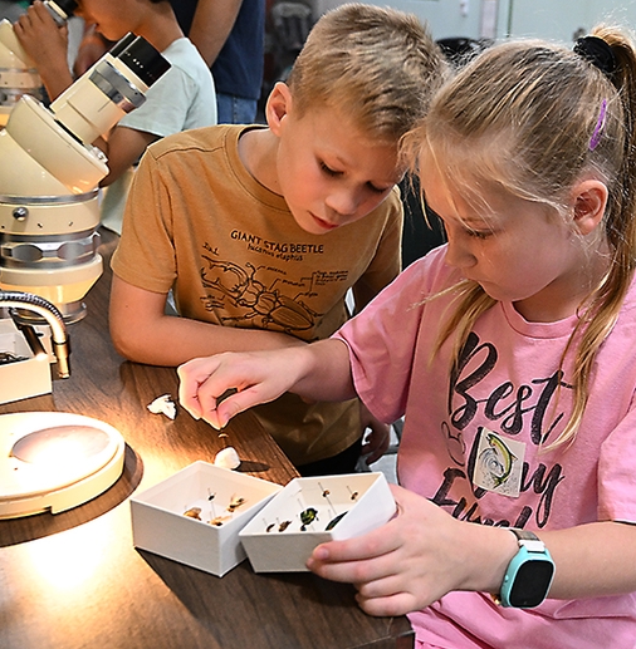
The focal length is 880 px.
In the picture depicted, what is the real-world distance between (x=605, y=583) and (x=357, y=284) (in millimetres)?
738

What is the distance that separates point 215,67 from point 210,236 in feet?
4.16

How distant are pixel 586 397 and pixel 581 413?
0.8 inches

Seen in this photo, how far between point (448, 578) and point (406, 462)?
0.38 metres

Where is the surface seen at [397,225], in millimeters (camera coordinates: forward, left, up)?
(1411, -129, 160)

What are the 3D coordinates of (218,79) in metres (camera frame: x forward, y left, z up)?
(2.46, 0.28, 0.69)

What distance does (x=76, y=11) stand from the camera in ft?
6.20

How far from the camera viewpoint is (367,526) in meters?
0.73

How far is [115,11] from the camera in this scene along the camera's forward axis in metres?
1.88

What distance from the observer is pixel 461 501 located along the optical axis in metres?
1.05

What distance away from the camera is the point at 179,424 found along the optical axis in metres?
1.00

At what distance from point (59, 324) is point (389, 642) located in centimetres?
43

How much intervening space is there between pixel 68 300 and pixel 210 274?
23cm

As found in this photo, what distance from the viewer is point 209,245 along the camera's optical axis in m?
1.33

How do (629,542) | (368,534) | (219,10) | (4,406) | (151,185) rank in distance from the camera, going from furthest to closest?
1. (219,10)
2. (151,185)
3. (4,406)
4. (629,542)
5. (368,534)

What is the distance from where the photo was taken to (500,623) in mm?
979

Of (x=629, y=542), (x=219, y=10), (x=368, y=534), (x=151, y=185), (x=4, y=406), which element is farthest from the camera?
(x=219, y=10)

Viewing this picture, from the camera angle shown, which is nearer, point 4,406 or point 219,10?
point 4,406

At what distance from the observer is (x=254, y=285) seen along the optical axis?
1.35 metres

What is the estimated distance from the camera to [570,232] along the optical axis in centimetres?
94

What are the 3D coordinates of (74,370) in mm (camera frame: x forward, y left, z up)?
(1151, 319, -61)

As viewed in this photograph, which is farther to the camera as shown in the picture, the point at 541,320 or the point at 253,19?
the point at 253,19

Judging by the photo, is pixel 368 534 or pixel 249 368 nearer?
pixel 368 534
